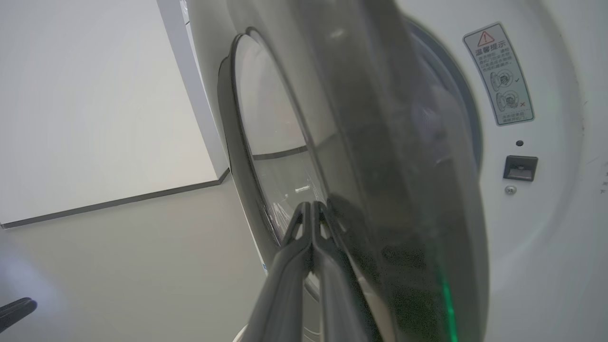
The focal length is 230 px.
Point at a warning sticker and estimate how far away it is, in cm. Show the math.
Location: (486, 42)
Edges: (481, 28), (520, 122)
Apparent span = √((520 - 481)² + (122 - 28)²) = 102 px
True span ≈ 7.8 cm
Depth = focal length · true span / apparent span = 230 · 7.8 / 102 = 17.6 cm
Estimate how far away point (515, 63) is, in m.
0.163
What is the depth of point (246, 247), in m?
0.886
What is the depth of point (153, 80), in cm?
137.6
